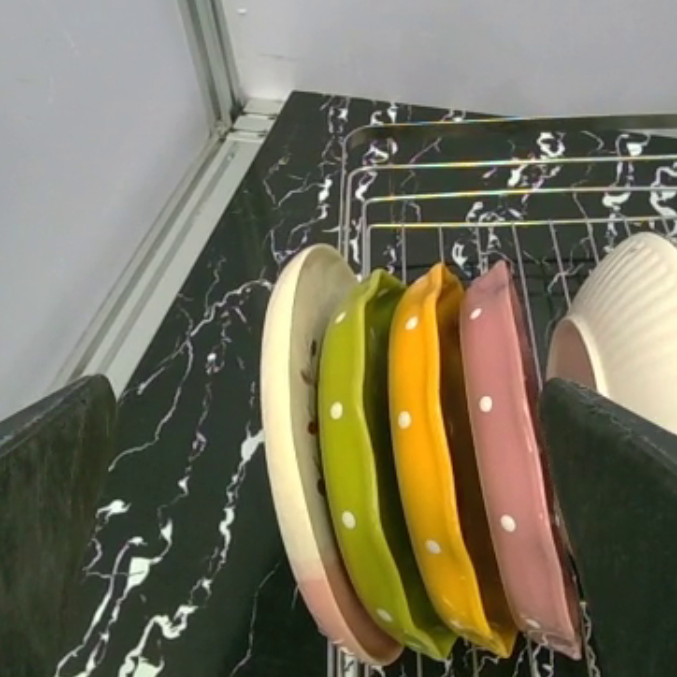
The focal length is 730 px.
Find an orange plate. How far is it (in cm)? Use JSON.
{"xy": [434, 444], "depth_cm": 29.1}
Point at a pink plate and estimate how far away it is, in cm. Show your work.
Location: (496, 346)
Edge pixels: (482, 275), (546, 643)
Size in pixels = sqrt((546 - 482)^2 + (643 - 275)^2) = 374 px
Actual size ≈ 16.6 cm
Distance = focal length * actual size / size in pixels = 730 * 16.6 / 374 = 32.4 cm
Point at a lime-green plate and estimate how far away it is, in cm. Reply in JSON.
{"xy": [354, 410], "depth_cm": 29.7}
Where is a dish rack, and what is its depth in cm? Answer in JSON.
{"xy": [429, 197], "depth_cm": 65.2}
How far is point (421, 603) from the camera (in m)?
0.310
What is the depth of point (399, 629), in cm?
30.7
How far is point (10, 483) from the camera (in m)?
0.100
